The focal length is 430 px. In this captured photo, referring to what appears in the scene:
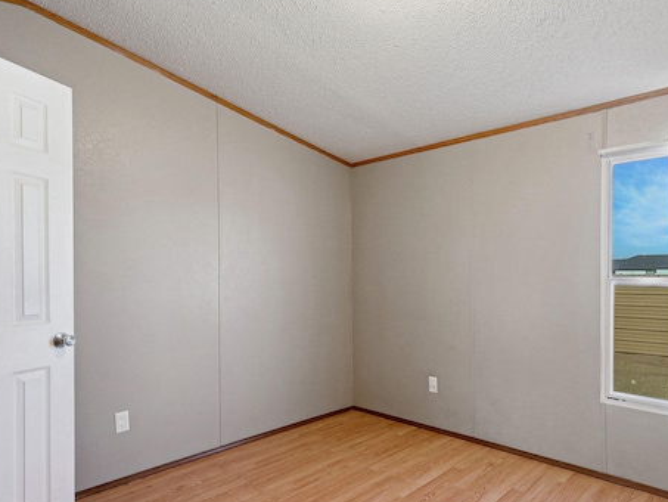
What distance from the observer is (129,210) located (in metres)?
2.79

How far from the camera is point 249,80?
115 inches

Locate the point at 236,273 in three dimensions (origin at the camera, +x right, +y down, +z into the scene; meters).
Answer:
(-0.70, 0.18, 3.28)

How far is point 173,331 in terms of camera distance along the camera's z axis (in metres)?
2.93

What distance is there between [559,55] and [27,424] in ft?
9.92

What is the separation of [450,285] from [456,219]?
52 centimetres

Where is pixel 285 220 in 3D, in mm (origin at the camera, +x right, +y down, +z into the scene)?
(-383, -242, 3614)

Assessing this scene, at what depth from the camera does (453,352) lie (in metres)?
3.26

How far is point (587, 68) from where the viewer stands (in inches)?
86.7

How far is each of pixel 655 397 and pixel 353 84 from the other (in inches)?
103

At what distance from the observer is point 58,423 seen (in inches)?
81.4

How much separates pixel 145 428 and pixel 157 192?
1.49m

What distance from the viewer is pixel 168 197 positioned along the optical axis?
116 inches

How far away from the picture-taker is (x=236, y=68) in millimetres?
2800

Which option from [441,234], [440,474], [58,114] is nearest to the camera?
[58,114]

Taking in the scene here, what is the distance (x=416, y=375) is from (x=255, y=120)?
95.1 inches

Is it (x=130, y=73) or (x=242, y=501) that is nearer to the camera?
(x=242, y=501)

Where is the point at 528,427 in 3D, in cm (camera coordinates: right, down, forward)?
(133, 121, 277)

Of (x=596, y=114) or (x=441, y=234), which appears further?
(x=441, y=234)

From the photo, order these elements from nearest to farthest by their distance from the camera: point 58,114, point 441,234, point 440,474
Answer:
1. point 58,114
2. point 440,474
3. point 441,234

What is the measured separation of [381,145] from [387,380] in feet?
6.68

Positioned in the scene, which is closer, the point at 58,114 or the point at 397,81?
the point at 58,114

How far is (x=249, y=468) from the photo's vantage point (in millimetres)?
2803
